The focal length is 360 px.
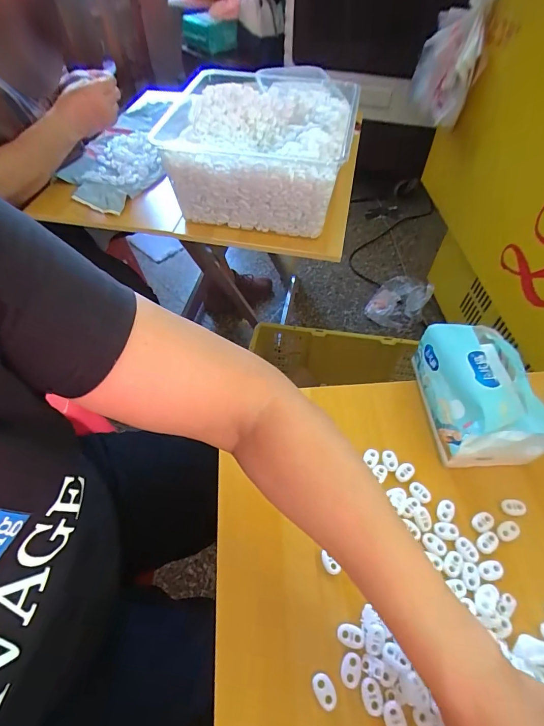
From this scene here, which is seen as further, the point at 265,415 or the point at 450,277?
the point at 450,277

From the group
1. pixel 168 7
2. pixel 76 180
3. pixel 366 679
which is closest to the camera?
pixel 366 679

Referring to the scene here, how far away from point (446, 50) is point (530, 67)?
0.211 metres

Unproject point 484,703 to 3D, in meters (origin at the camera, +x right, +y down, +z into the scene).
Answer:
(0.126, 0.202, 0.216)

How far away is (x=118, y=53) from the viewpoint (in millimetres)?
1481

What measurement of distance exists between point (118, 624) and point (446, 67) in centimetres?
120.8

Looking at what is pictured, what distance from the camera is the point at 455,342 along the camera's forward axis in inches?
15.35

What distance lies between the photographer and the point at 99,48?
1505 mm

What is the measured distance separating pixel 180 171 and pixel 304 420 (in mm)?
496

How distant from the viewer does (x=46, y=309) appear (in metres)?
0.184

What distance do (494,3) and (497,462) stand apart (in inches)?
35.14

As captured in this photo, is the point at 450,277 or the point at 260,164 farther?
the point at 450,277

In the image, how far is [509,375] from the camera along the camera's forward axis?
0.409 m

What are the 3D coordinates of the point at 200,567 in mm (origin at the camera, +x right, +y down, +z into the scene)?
(-157, 450, 797)

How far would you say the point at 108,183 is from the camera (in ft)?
2.340

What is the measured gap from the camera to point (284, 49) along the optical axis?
56.71 inches

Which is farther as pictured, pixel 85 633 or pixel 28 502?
pixel 85 633

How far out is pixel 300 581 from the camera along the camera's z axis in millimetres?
330

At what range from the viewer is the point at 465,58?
2.452ft

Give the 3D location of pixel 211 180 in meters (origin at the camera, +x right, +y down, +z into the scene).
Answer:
(-0.094, -0.285, 0.566)

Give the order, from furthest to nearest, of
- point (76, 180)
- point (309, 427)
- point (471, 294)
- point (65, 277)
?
1. point (471, 294)
2. point (76, 180)
3. point (309, 427)
4. point (65, 277)

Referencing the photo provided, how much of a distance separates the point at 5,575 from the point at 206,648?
30.1 cm

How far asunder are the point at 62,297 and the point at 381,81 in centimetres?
140.0
